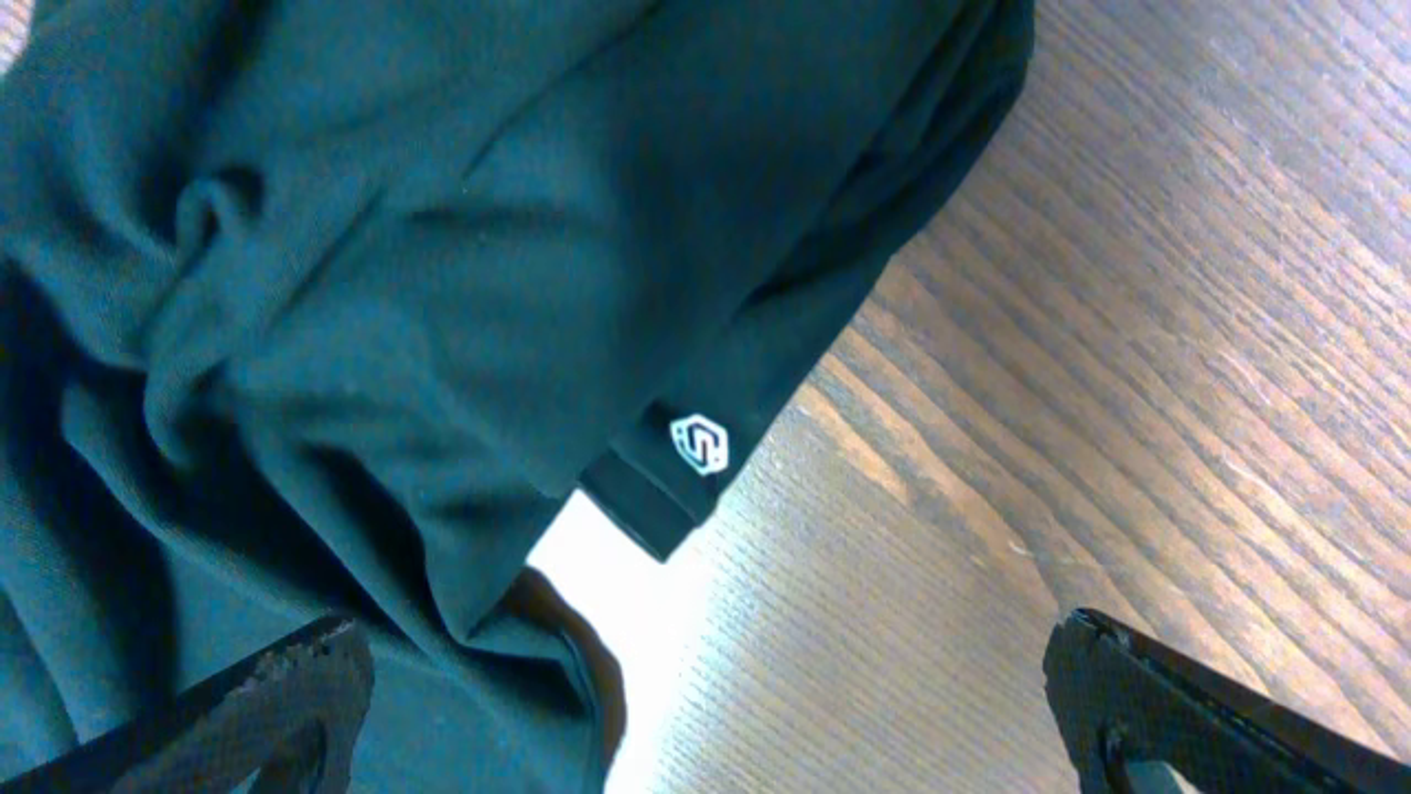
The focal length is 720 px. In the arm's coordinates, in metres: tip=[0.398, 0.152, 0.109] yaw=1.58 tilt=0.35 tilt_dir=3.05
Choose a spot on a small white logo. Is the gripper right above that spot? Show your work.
Small white logo: at (702, 440)
Going straight down, the gripper lands at: (693, 476)
Offset right in the picture: about 0.002 m
Offset up in the picture: about 0.009 m
Picture right, in the arm's axes = (cos(yaw), sin(yaw)) = (cos(1.58), sin(1.58)) = (-0.009, 1.000)
Picture up, in the arm's axes = (-sin(yaw), cos(yaw)) = (-1.000, -0.009)
Move = offset right * picture right + offset up * picture up = 0.002 * (-0.009, 1.000) + 0.009 * (-1.000, -0.009) = (-0.009, 0.002) m
New position = tip + move = (0.398, 0.152) + (-0.009, 0.002) = (0.389, 0.154) m
Distance to move = sqrt((-0.009)^2 + 0.002^2) = 0.009 m
Lined up (within 0.02 m)? 0.009 < 0.02, so yes
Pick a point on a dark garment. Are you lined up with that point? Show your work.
Dark garment: at (428, 239)
Going straight down, the gripper lands at: (693, 476)
Offset right in the picture: about -0.067 m
Offset up in the picture: about 0.064 m
Picture right, in the arm's axes = (cos(yaw), sin(yaw)) = (cos(1.58), sin(1.58)) = (-0.009, 1.000)
Picture up, in the arm's axes = (-sin(yaw), cos(yaw)) = (-1.000, -0.009)
Move = offset right * picture right + offset up * picture up = -0.067 * (-0.009, 1.000) + 0.064 * (-1.000, -0.009) = (-0.063, -0.068) m
New position = tip + move = (0.398, 0.152) + (-0.063, -0.068) = (0.335, 0.084) m
Distance to move = sqrt((-0.063)^2 + (-0.068)^2) = 0.093 m
Lined up (within 0.02 m)? 0.093 >= 0.02, so no
